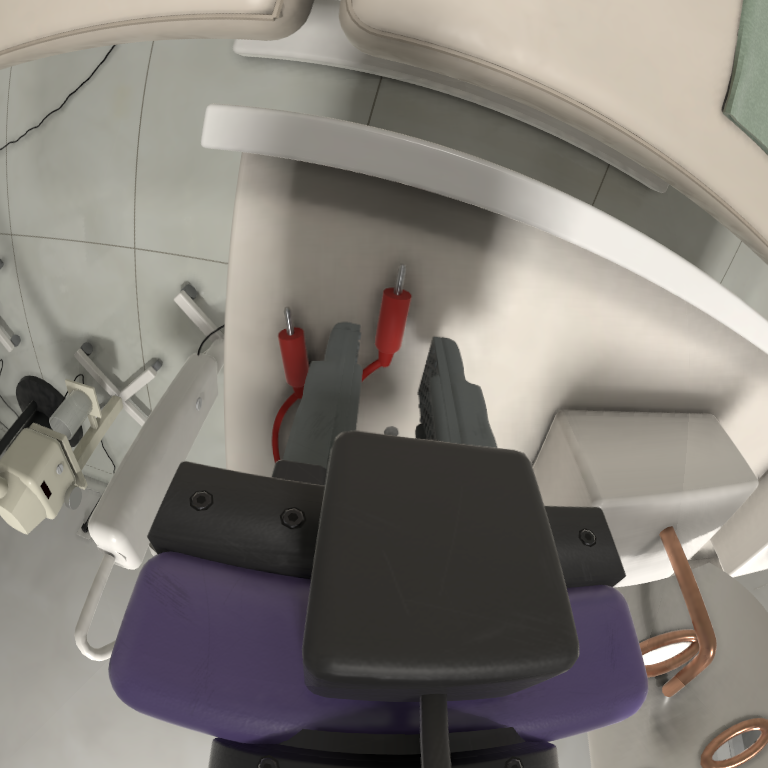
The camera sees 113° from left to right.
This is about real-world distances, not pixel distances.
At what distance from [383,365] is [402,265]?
50mm

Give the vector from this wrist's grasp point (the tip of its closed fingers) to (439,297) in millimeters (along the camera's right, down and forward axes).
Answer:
(22, -29, 13)

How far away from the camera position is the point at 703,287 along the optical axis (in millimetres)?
118

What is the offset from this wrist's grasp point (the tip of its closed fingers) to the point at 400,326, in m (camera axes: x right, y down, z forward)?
(0.004, -0.015, 0.010)

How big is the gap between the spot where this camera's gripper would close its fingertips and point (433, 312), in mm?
35

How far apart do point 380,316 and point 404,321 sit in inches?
0.42

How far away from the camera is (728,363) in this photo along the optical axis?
0.608 ft

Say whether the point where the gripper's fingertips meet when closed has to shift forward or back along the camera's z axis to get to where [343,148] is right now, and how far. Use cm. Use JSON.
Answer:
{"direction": "back", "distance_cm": 5.9}

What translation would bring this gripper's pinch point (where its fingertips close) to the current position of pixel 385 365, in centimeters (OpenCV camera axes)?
(-0.2, 0.2, 2.5)

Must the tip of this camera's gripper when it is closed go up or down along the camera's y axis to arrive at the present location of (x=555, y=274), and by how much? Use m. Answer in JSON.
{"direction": "up", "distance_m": 0.040}

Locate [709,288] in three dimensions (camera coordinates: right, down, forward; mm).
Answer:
(134, -39, 118)

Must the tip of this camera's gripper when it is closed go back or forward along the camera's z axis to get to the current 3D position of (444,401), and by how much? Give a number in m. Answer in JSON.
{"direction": "back", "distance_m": 0.040}

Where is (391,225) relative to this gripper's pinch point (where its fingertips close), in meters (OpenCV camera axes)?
(0.000, -0.055, -0.007)

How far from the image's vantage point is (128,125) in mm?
706

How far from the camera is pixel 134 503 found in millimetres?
548

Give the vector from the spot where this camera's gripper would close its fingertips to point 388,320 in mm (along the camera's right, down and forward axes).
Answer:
(-1, -17, 7)

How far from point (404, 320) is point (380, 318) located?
0.011 meters

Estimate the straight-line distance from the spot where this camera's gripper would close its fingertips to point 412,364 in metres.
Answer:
0.037

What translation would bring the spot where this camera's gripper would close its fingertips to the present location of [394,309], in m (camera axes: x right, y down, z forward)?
(0.002, -0.021, 0.004)

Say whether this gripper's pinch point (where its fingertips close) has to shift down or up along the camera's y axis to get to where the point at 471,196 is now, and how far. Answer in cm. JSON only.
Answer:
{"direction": "up", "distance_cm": 4.7}
